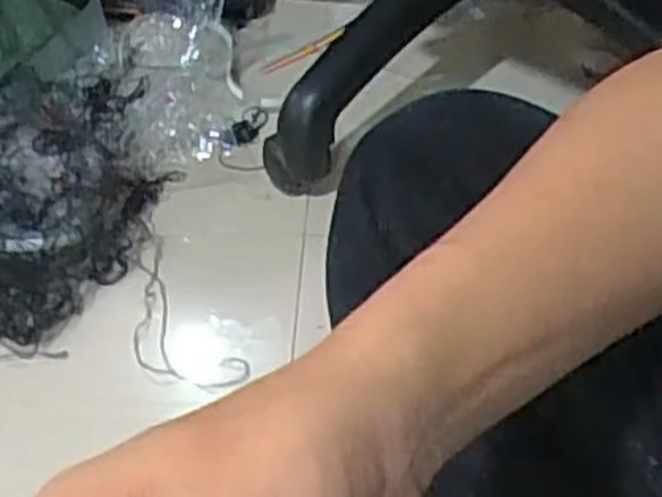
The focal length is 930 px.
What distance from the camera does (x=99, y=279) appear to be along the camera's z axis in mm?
769

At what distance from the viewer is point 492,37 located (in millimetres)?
981

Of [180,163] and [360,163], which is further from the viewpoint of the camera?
[180,163]

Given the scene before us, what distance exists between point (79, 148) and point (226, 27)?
0.837 feet

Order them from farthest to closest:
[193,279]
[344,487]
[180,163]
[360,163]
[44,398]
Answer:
1. [180,163]
2. [193,279]
3. [44,398]
4. [360,163]
5. [344,487]

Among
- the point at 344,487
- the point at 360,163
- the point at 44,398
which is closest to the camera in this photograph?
the point at 344,487

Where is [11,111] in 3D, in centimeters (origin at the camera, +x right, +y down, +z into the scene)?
(-29.6, -12.7, 83.9)

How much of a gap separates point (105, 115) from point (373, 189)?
0.426m

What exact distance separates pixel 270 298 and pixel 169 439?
1.715 ft

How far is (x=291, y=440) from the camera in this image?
232mm

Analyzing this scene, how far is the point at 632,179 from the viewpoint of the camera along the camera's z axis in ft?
1.128

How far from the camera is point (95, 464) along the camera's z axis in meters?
0.242

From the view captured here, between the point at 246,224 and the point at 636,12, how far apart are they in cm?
40.4

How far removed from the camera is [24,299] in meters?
0.740

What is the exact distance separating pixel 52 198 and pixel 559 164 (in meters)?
0.547

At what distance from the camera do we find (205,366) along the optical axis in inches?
27.95

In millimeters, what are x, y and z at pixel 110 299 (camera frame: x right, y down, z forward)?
(-181, 42, 754)

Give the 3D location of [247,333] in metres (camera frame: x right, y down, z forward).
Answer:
(-0.066, 0.067, 0.731)

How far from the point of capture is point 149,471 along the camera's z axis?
0.230 metres

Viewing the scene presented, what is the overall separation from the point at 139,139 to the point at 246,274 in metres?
0.166

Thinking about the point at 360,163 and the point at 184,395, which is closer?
the point at 360,163

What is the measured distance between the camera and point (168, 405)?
69.2 centimetres

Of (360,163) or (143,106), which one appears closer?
(360,163)
